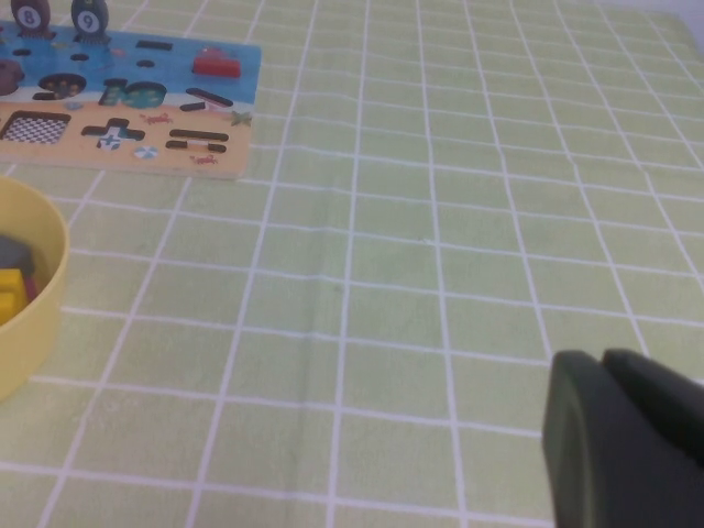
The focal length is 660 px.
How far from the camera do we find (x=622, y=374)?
0.334 feet

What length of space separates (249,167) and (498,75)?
241mm

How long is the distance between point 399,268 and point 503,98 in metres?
0.221

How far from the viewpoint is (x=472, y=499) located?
0.241 m

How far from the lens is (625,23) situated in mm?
640

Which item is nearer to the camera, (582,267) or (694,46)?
(582,267)

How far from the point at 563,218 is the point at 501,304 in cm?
9.1

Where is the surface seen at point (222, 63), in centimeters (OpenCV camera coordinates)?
(-8.3, -14.4, 46.0)

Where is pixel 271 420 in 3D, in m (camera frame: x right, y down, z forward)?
(-0.028, 0.058, 0.257)

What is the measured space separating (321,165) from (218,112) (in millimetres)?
81

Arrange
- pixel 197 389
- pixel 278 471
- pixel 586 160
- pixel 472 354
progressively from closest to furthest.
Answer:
1. pixel 278 471
2. pixel 197 389
3. pixel 472 354
4. pixel 586 160

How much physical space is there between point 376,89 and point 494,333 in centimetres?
24.1

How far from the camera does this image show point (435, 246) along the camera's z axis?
351mm

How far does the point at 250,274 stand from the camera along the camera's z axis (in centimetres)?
31.9

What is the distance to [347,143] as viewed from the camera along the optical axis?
420mm

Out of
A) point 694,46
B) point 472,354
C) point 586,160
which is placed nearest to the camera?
point 472,354

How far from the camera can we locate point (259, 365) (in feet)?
0.911

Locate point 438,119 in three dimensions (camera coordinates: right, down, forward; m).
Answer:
(0.066, -0.105, 0.458)

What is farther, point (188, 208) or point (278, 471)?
point (188, 208)

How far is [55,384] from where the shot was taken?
26.0cm

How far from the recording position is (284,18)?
56.3 centimetres

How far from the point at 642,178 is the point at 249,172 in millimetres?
248

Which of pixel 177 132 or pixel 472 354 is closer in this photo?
pixel 472 354
